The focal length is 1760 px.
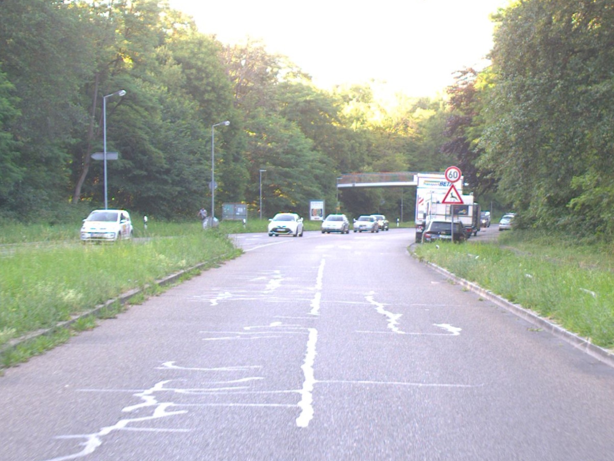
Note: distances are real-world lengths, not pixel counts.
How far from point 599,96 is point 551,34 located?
184cm

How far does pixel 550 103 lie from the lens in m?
43.3

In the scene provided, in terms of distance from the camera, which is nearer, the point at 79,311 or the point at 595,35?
the point at 79,311

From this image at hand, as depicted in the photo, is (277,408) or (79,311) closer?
(277,408)

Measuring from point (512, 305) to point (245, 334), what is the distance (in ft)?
29.0

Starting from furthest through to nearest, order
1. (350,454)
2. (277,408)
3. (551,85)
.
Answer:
(551,85) → (277,408) → (350,454)

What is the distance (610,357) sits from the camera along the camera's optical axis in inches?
743

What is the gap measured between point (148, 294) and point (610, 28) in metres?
16.9

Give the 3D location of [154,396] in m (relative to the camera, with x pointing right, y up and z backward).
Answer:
(-1.22, -1.32, -14.10)

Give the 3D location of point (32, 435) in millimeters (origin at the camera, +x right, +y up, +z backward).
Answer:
(-1800, -1337, -11591)

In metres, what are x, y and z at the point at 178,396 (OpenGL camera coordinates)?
(-1.03, -1.32, -14.14)

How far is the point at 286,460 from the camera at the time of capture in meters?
10.6

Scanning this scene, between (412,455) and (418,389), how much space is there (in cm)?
396

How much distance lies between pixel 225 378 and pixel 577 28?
27.2 meters

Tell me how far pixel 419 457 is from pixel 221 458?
122cm

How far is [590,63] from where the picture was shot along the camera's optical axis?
4131cm

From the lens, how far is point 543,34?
1650 inches

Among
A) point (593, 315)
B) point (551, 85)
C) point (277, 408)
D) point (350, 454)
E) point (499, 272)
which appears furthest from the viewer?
point (551, 85)

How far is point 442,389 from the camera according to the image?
15067 mm

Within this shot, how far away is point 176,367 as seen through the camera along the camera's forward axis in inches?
656

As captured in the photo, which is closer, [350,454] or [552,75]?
[350,454]

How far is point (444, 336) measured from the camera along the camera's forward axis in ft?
70.2

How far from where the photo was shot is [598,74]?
4109 cm
